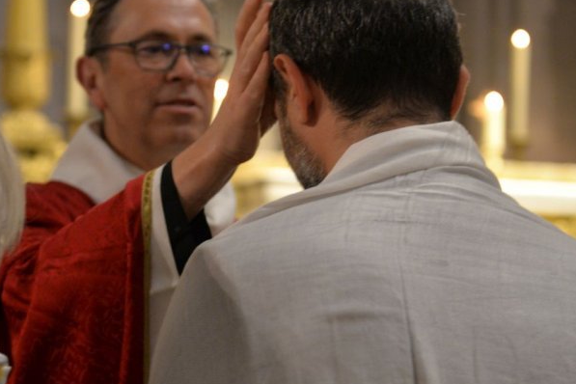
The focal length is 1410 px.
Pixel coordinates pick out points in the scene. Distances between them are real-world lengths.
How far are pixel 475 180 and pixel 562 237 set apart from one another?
116 millimetres

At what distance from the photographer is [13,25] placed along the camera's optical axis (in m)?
7.03

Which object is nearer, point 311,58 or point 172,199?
point 311,58

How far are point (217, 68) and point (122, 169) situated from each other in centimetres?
28

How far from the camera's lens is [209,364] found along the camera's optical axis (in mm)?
1468

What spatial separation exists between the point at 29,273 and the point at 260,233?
937 millimetres

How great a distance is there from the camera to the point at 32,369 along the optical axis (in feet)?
6.92

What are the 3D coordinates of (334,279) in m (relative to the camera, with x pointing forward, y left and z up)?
(1.43, -0.05, -0.09)

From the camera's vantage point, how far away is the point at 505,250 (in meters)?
1.50

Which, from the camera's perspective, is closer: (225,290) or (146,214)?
(225,290)

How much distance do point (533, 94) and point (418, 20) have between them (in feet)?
43.6

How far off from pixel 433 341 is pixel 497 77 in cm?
1374

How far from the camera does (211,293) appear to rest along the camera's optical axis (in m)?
1.47

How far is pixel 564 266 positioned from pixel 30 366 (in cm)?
92

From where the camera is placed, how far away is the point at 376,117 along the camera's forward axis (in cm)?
156

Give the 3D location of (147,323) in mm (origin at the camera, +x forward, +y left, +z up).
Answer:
(2080, 209, -195)

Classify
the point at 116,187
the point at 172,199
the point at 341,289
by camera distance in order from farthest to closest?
1. the point at 116,187
2. the point at 172,199
3. the point at 341,289

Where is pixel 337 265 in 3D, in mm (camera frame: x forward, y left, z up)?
(1437, -50, -75)

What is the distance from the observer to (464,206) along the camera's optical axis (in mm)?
1521

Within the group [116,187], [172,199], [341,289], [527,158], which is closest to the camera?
[341,289]

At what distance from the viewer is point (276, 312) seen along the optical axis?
4.71 feet

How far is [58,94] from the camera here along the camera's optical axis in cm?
1927

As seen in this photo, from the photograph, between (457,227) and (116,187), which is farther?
(116,187)
